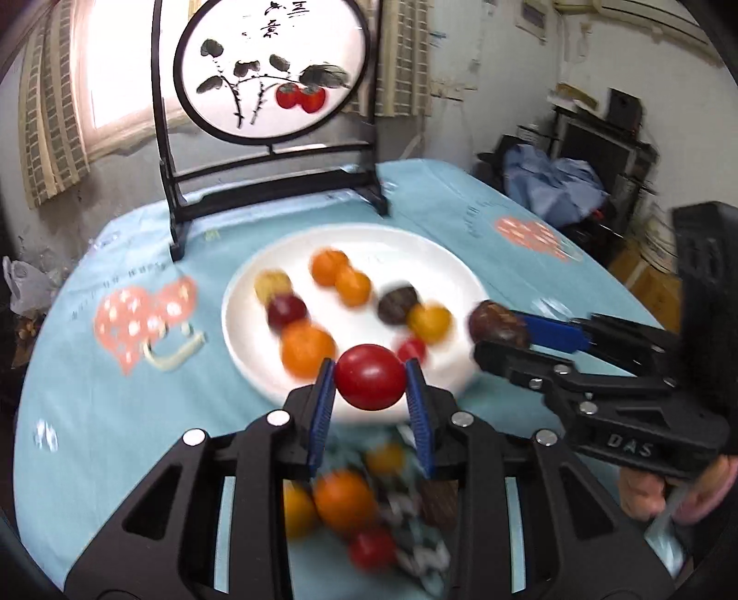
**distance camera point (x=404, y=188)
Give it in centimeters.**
Point (x=404, y=188) lies at roughly 55.0 centimeters from the camera.

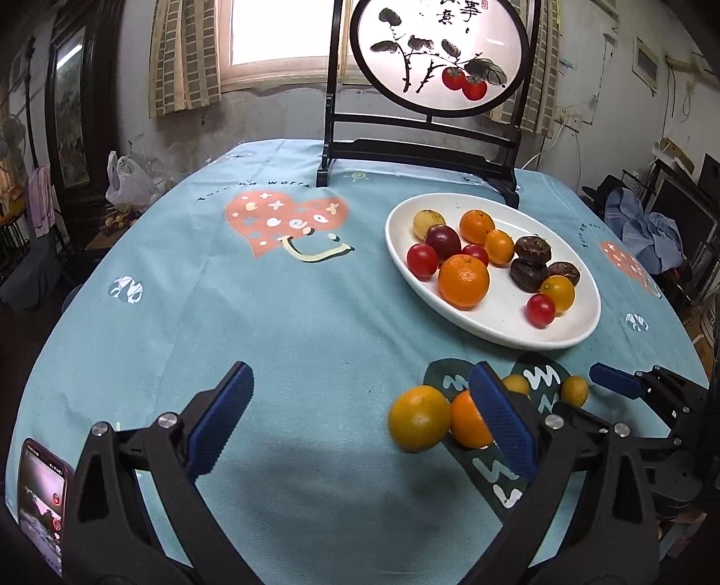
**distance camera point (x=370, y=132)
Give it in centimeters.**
Point (x=370, y=132) lies at roughly 96.4 centimeters from the camera.

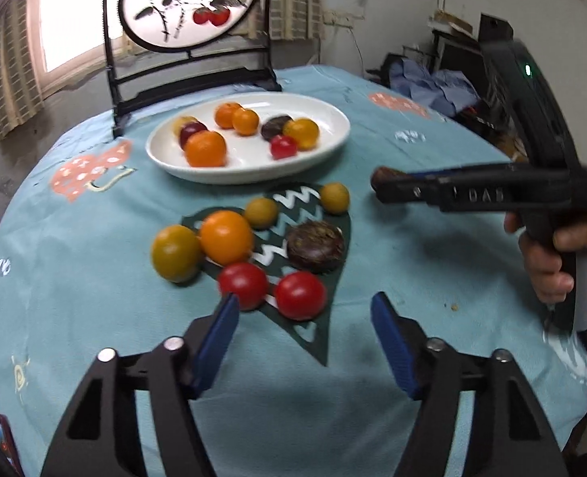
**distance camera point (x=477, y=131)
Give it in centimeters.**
Point (x=477, y=131) lies at roughly 78.1 centimeters from the camera.

